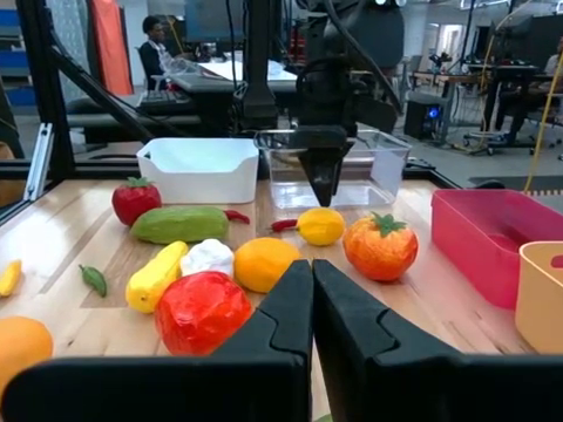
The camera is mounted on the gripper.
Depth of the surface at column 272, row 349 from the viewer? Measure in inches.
2
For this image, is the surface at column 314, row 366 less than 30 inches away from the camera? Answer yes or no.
Yes
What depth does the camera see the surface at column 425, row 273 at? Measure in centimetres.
45
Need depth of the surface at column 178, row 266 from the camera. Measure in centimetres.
39
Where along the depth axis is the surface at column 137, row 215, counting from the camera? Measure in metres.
0.51
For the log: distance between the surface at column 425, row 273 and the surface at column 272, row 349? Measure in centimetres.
43
